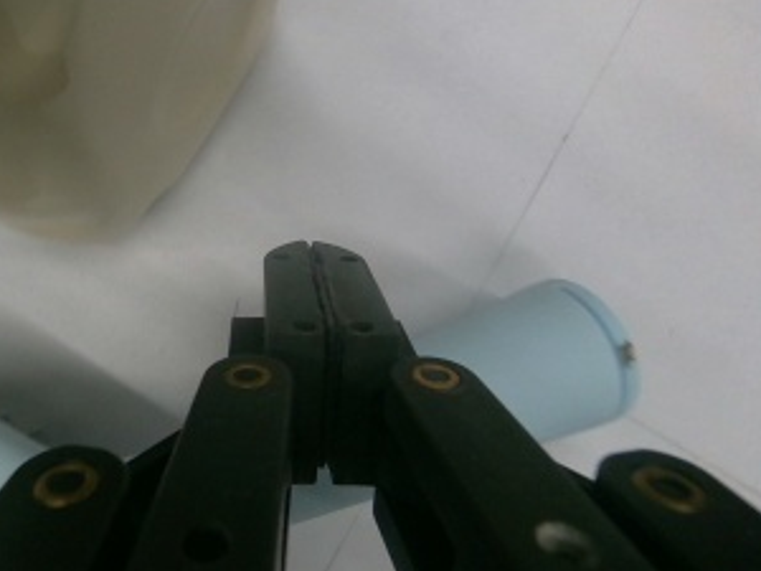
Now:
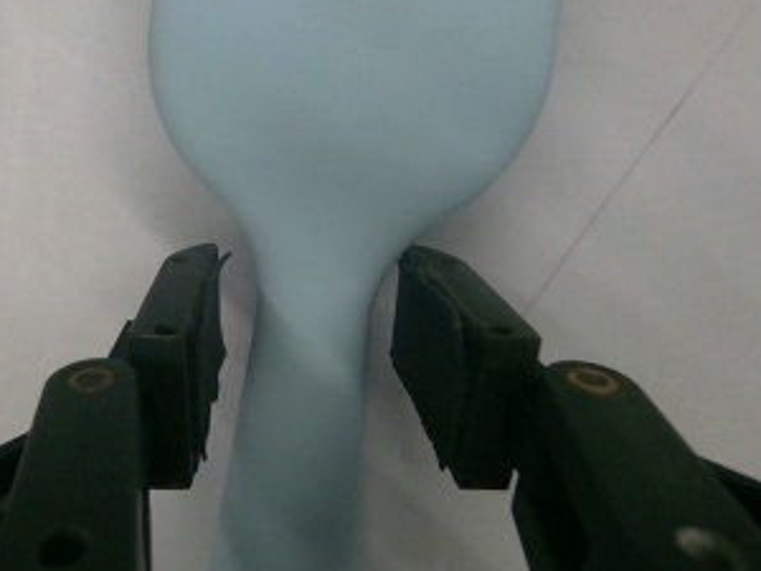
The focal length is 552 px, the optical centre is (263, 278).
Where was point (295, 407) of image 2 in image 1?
out of view
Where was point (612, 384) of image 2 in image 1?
on the gripper
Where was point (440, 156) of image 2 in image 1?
out of view
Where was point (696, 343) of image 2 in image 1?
out of view
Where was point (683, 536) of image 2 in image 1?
on the gripper
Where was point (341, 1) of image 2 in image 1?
out of view
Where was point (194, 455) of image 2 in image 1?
on the gripper
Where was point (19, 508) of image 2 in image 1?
on the gripper
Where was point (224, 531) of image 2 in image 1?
out of view
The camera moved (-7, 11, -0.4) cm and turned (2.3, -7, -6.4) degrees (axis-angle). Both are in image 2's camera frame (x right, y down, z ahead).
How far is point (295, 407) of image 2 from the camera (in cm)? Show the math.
In image 1: out of view, so can't triangulate
Depth ≈ 9.1 cm
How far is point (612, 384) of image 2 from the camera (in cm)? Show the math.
In image 1: it moves with the camera, so can't triangulate
Depth ≈ 6.9 cm
